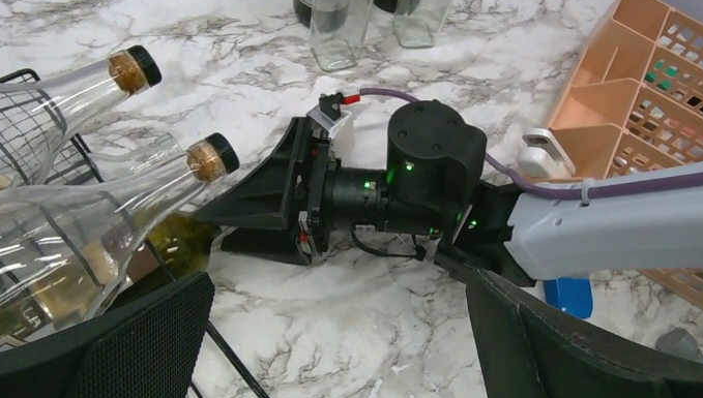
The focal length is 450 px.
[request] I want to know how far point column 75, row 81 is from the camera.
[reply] 12.2 inches
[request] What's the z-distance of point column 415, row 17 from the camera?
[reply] 23.8 inches
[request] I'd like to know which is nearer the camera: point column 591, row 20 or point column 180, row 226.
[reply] point column 180, row 226
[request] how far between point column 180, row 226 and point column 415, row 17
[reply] 16.5 inches
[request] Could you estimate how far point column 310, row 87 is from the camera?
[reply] 21.4 inches
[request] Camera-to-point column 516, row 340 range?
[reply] 4.1 inches
